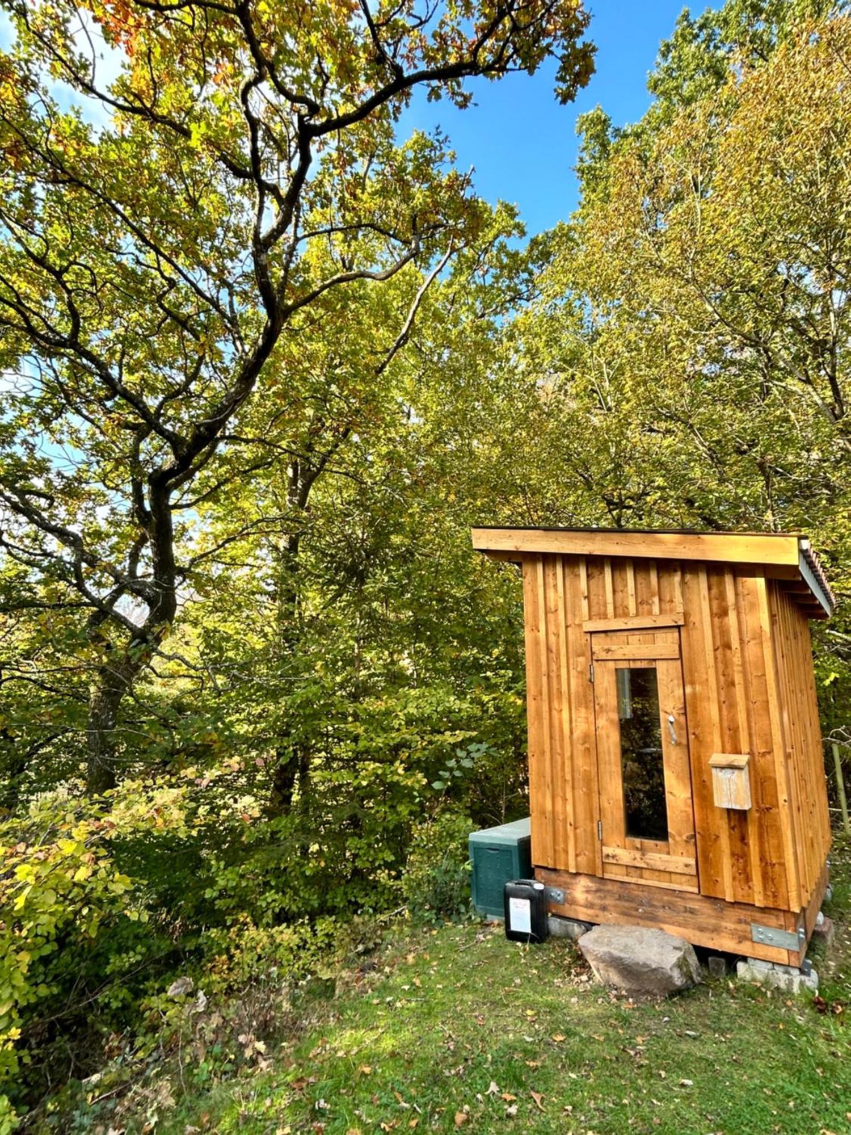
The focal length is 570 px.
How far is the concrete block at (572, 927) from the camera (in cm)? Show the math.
Edge pixels: (547, 920), (592, 928)
Physical size ≈ 35.7 cm
Size in the image = sqrt((592 - 547)^2 + (928 - 920)^2) = 46 px
Depth = focal length * physical size / size in the image = 570 * 35.7 / 46 = 442.4 cm
